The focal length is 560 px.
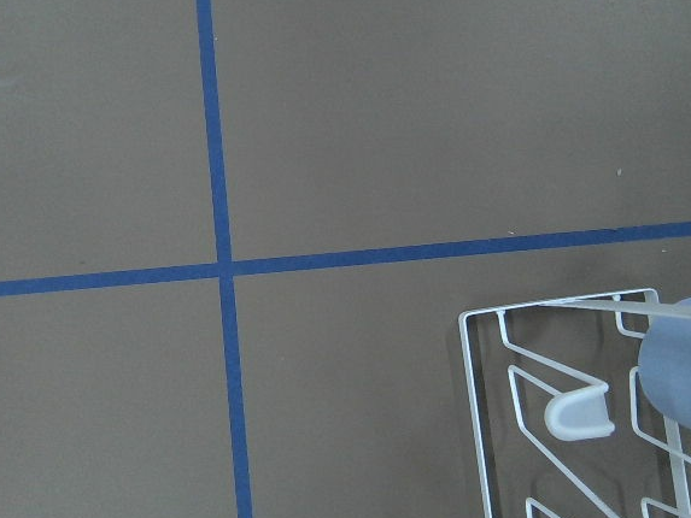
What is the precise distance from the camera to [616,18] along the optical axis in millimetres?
397

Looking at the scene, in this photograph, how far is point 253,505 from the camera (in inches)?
14.72

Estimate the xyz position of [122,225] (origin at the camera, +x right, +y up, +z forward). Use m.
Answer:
(-0.153, 0.023, 0.382)

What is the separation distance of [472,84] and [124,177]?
0.249 metres

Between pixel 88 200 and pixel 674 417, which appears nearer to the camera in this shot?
pixel 674 417

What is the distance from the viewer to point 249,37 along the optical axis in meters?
0.390

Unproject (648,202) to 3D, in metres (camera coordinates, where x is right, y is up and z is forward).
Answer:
(0.209, 0.039, 0.391)

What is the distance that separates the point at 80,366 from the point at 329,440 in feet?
0.580

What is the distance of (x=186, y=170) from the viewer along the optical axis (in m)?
0.384

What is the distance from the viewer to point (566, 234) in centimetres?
38.9

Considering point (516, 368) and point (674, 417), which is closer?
point (674, 417)

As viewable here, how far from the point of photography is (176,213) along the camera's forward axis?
1.256ft

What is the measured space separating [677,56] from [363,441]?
0.346 meters

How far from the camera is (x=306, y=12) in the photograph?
39.2 cm

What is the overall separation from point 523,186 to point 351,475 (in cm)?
23.0

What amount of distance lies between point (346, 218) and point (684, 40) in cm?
26.8

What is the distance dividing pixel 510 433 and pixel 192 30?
13.88 inches

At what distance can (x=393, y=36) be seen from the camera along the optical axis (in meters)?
0.393

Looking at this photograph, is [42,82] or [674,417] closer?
[674,417]

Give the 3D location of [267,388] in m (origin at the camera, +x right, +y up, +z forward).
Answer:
(-0.053, -0.088, 0.378)

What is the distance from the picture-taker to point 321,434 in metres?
0.377
